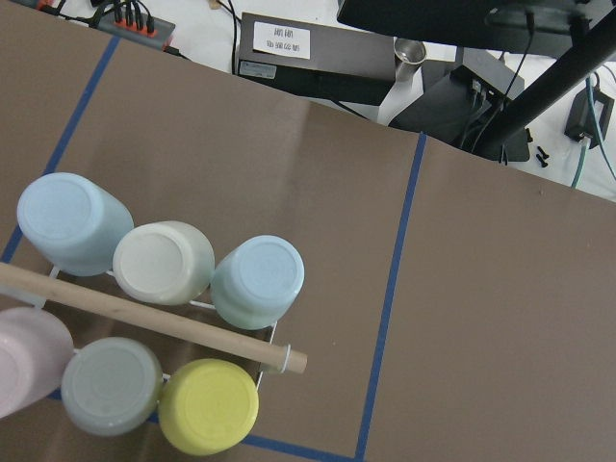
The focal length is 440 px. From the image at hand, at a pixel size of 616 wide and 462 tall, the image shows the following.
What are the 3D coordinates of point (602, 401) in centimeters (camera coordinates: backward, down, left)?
(-53.2, 20.7, -35.2)

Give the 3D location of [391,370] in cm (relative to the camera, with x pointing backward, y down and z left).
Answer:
(-49.1, 15.5, -9.1)

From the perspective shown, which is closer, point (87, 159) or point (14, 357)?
point (14, 357)

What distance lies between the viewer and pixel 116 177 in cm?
49.0

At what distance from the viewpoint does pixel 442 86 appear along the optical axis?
69.1 cm

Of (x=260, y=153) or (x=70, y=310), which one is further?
(x=260, y=153)

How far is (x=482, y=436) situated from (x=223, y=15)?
26.77 inches

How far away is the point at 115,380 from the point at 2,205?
0.914 feet

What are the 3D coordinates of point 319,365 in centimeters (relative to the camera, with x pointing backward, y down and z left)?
(-47.7, 14.5, -1.1)

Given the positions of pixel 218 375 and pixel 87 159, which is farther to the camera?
pixel 87 159

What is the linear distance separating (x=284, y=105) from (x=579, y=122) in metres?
0.513

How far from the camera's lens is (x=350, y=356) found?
1.596 ft

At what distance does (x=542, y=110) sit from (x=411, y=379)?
39.2 centimetres

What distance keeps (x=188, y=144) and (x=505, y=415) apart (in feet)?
1.564

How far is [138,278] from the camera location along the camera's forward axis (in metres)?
0.310

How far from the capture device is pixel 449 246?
1.799ft

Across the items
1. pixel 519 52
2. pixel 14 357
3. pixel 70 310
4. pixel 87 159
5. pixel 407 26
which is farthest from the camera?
pixel 519 52

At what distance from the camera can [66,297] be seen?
11.28 inches

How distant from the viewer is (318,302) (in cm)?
49.6

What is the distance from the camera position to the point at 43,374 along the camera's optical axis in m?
0.296

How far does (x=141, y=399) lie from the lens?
292 mm

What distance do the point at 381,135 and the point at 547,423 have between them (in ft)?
1.293

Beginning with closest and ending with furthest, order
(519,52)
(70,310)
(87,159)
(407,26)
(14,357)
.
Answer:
(14,357) → (70,310) → (87,159) → (407,26) → (519,52)
